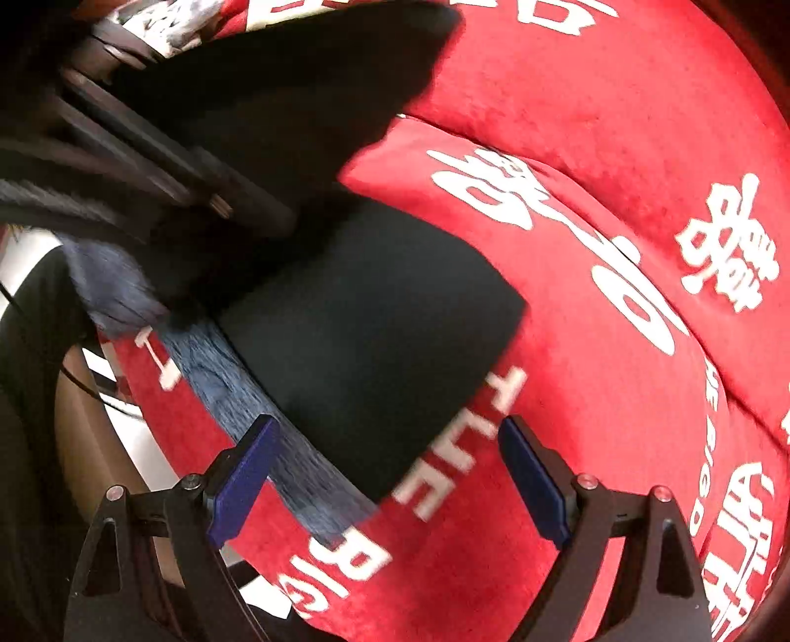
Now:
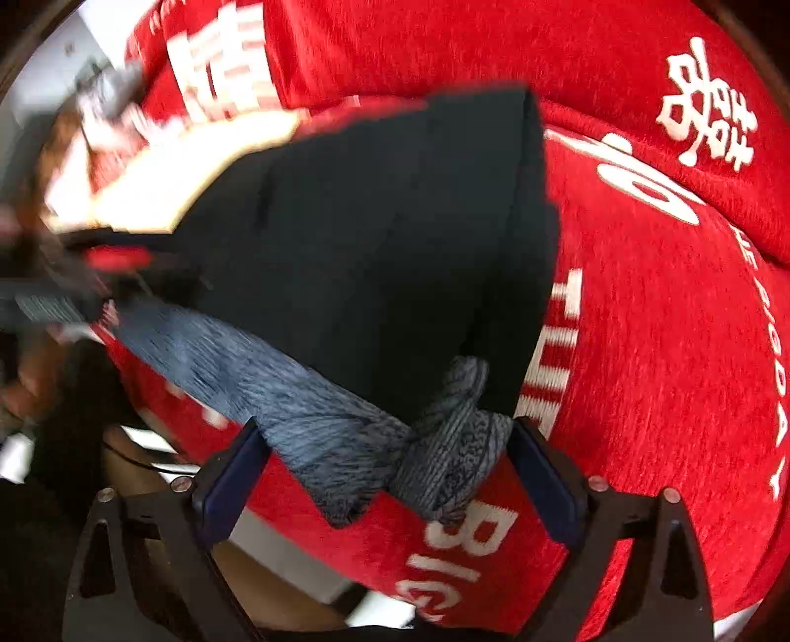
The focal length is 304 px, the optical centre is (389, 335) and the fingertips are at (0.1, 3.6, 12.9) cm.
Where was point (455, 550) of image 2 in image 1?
[331, 566]
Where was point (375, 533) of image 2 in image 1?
[270, 529]
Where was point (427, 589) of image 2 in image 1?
[301, 588]
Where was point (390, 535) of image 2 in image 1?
[281, 535]
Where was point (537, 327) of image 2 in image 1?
[458, 404]
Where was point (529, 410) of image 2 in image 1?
[425, 474]
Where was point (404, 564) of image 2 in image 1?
[286, 562]
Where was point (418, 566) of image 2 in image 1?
[297, 567]
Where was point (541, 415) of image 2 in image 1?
[436, 483]
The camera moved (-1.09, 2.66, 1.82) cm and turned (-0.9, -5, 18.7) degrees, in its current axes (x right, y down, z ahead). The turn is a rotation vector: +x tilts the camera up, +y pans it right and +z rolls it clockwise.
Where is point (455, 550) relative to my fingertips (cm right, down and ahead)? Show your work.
Match in image 1: (331, 566)
Lens distortion: too large to triangulate
Depth ~ 12.3 cm
Right of the camera ~ 3.4 cm
Down from the camera ~ 10.9 cm
From the fingertips = (right, down, depth) - fingertips = (3.4, 10.9, 12.3) - (0.1, 3.6, 12.9) = (3.3, 7.3, -0.6) cm
If I closed now, would that point be between the fingertips? no
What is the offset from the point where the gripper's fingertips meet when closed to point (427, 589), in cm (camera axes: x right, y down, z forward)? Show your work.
Match in image 1: (301, 588)
Lens distortion: too large to triangulate
Depth ~ 12.3 cm
Right of the camera ~ 2.1 cm
Down from the camera ~ 14.0 cm
From the fingertips = (right, down, depth) - fingertips = (2.1, 14.0, 12.3) - (0.1, 3.6, 12.9) = (2.0, 10.4, -0.6) cm
If I closed now, would that point be between the fingertips? no
